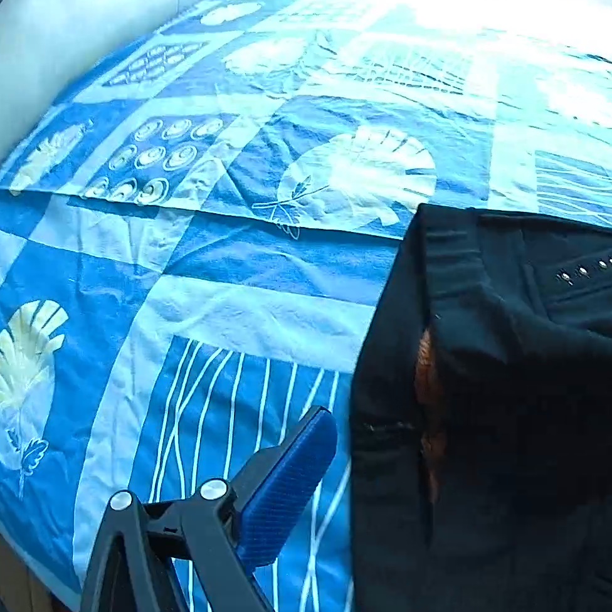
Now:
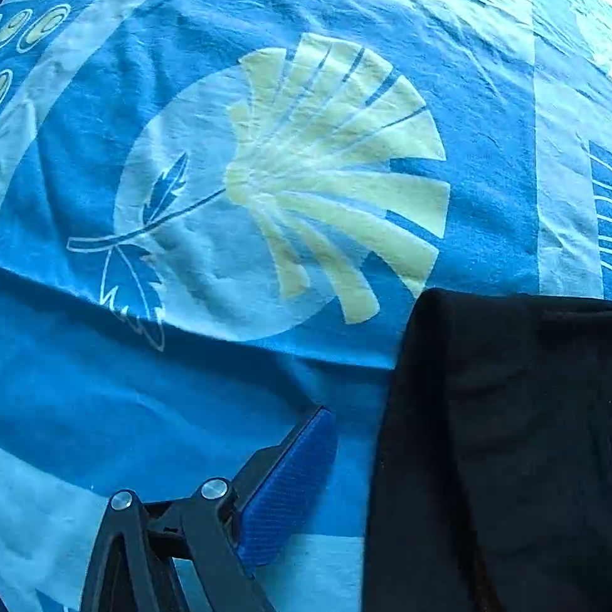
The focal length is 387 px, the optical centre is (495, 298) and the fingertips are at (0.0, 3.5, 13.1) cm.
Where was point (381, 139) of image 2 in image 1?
[401, 163]
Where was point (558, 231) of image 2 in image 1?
[504, 190]
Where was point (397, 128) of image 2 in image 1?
[409, 158]
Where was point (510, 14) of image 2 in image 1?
[480, 94]
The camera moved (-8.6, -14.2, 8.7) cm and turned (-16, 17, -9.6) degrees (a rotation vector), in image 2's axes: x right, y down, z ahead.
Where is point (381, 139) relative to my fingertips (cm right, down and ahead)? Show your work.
Same point in image 1: (401, 163)
Lens distortion: noticeable, but triangulation still works here
Corrected for the turn = (401, 163) rotated by (16, -17, 9.6) degrees = (279, -37)
Disparity in y = -37 - 139 = -176 px
Pixels from centre = -37 - 298 = -335 px
Depth = (focal length × move down - pixels from centre × move ahead) / disparity = (387 × (-14.2) - (-335) × 8.7) / (-176) = (-5495.4 - (-2914.5)) / (-176) = -2580.9 / (-176) = 14.7 cm
Right of the camera ≈ -4.7 cm
Down from the camera ≈ -6.7 cm
From the fingertips = (right, down, depth) - fingertips = (-4.7, -6.7, 14.7) - (0.0, 3.5, 13.1) = (-4.7, -10.2, 1.6) cm
Is that point where the fingertips would close? no
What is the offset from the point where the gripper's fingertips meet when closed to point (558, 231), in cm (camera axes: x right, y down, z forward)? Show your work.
Same point in image 1: (504, 190)
Lens distortion: small
Corrected for the turn = (504, 190) rotated by (16, -17, 9.6) degrees = (411, 47)
Disparity in y = 47 - 231 = -184 px
Pixels from centre = 47 - 298 = -251 px
Depth = (focal length × move down - pixels from centre × move ahead) / disparity = (387 × (-14.2) - (-251) × 8.7) / (-184) = (-5495.4 - (-2183.7)) / (-184) = -3311.7 / (-184) = 18.0 cm
Right of the camera = (x - centre x) × depth / focal length = (558 - 495) × 18.0 / 387 = 2.9 cm
Down from the camera = (y - centre y) × depth / focal length = (231 - 298) × 18.0 / 387 = -3.1 cm
From the fingertips = (right, down, depth) - fingertips = (2.9, -3.1, 18.0) - (0.0, 3.5, 13.1) = (2.9, -6.6, 4.9) cm
Is that point where the fingertips would close? no
